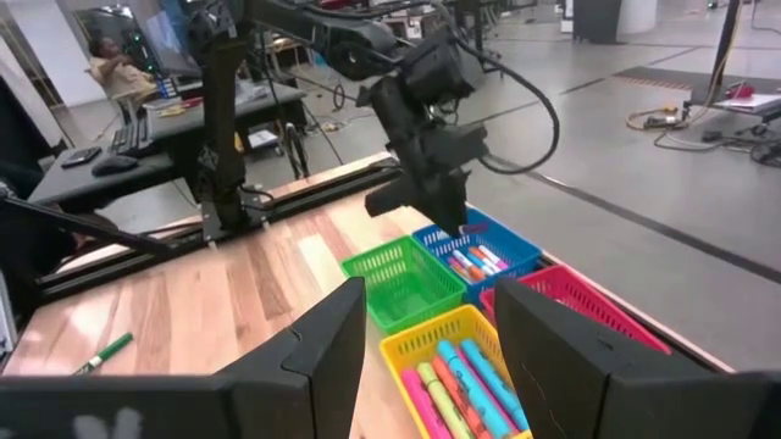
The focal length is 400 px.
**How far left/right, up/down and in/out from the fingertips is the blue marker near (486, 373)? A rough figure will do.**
right by 8 centimeters, down by 22 centimeters, forward by 21 centimeters

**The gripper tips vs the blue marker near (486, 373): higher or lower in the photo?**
higher

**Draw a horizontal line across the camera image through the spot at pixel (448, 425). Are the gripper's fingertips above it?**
yes

